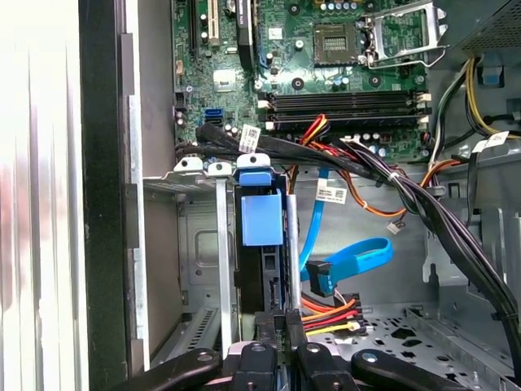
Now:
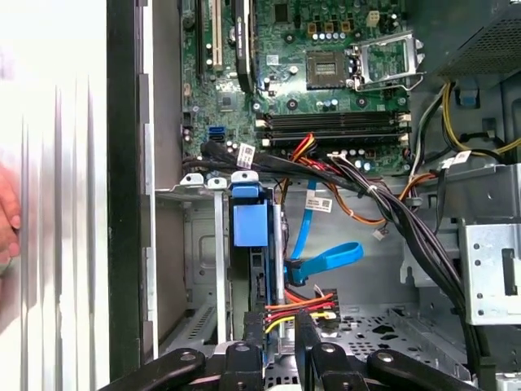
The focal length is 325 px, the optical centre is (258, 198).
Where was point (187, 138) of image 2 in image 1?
[180, 122]
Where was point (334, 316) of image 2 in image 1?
[358, 326]
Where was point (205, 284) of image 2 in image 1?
[202, 285]
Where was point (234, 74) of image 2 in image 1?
[233, 49]
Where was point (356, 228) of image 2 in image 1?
[369, 221]
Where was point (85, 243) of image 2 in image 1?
[67, 242]
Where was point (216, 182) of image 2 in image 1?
[219, 167]
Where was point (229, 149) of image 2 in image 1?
[229, 133]
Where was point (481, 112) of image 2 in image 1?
[505, 92]
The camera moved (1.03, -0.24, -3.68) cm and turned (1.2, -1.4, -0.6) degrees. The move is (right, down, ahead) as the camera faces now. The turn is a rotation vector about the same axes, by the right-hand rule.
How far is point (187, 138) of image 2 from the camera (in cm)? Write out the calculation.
Match in image 1: (180, 122)
Lens distortion: small
Without the rotation = (180, 122) rotated by (-1.2, 1.4, 0.6) degrees = (189, 129)
Parallax in y = 129 - 138 = -9 px, too small to triangulate
Depth by eye: about 34.1 cm
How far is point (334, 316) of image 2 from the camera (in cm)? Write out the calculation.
Match in image 1: (358, 326)
Lens distortion: small
Without the rotation = (358, 326) rotated by (-1.2, 1.4, 0.6) degrees = (366, 336)
Parallax in x = 366 - 334 = 32 px
Pixels from centre = 366 - 258 = 108 px
Depth = (focal length * move right - pixels from centre * move ahead) / parallax = (325 * 1.03 - 108 * (-3.68)) / 32 = (334.75 - (-397.44)) / 32 = 732.19 / 32 = 22.9 cm
